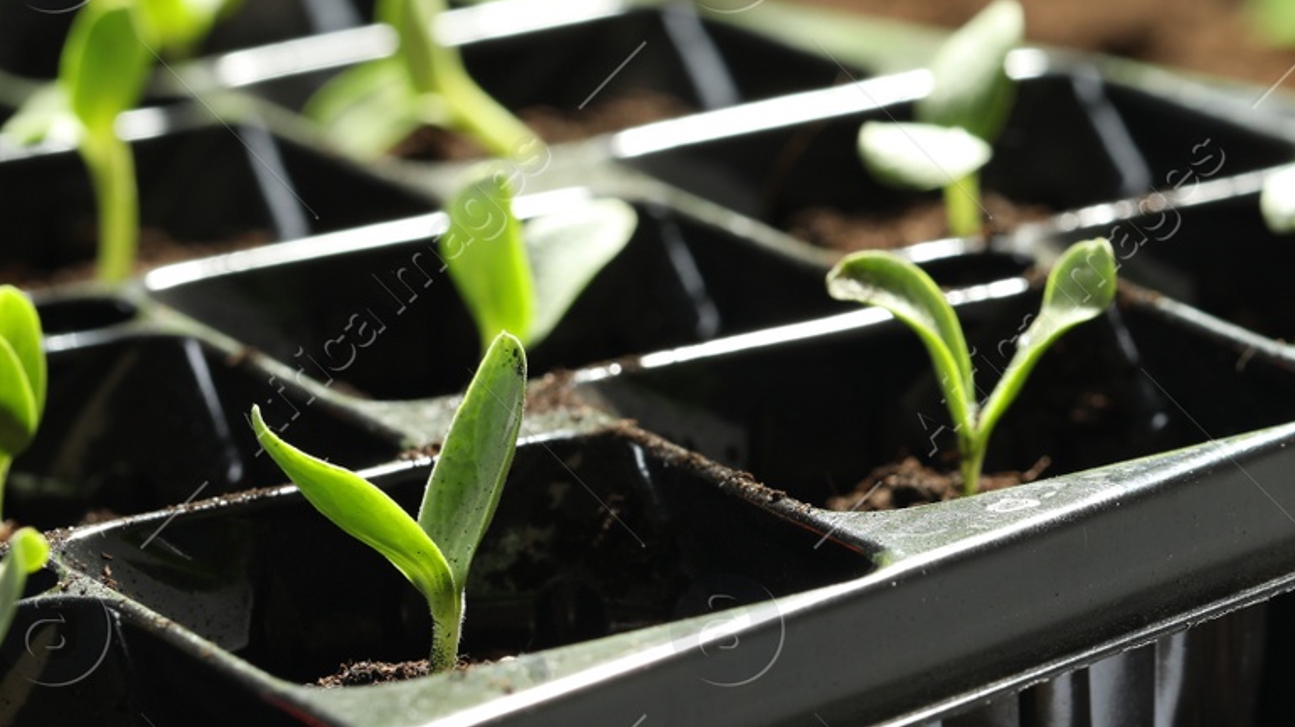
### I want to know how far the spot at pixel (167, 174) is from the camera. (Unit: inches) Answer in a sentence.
From where the picture was taken, the spot at pixel (167, 174) is about 17.5 in away.

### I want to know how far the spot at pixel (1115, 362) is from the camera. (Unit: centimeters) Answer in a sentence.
The camera is separated from the spot at pixel (1115, 362) by 37.9 cm.

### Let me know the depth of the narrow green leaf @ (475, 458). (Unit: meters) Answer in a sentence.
From the viewpoint of this photo, the narrow green leaf @ (475, 458) is 0.332 m away.

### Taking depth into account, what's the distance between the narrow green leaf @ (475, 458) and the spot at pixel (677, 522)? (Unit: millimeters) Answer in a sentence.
As the crow flies, the narrow green leaf @ (475, 458) to the spot at pixel (677, 522) is 26 mm.

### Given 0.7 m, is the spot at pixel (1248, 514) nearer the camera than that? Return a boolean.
True

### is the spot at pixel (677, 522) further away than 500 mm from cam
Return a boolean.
False

